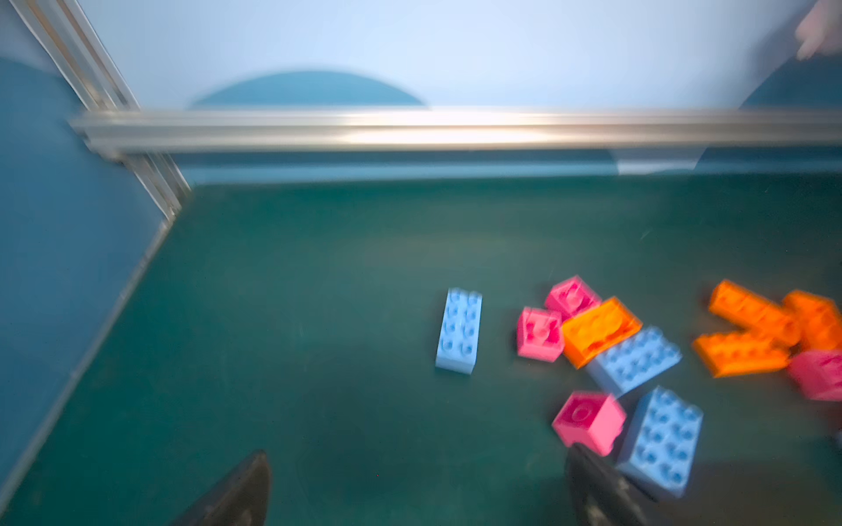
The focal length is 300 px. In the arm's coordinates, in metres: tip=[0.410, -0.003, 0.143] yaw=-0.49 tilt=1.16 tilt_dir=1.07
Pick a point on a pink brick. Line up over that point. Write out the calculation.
Pink brick: at (588, 421)
Going straight down, the gripper lands at: (405, 508)
Offset right in the picture ≈ 0.125 m
Offset up in the picture ≈ 0.042 m
Picture right, in the arm's axes = (cos(yaw), sin(yaw)) = (cos(-0.49), sin(-0.49)) = (0.882, -0.471)
Picture up, in the arm's axes = (-sin(yaw), cos(yaw)) = (0.471, 0.882)
Move = offset right × picture right + offset up × picture up = 0.125 × (0.882, -0.471) + 0.042 × (0.471, 0.882) = (0.130, -0.022) m
Target = tip + move = (0.410, -0.003) + (0.130, -0.022) = (0.540, -0.025) m
Distance to move = √(0.130² + (-0.022)²) = 0.132 m
Lined up before moving (within 0.02 m)? 0.132 ≥ 0.02, so no
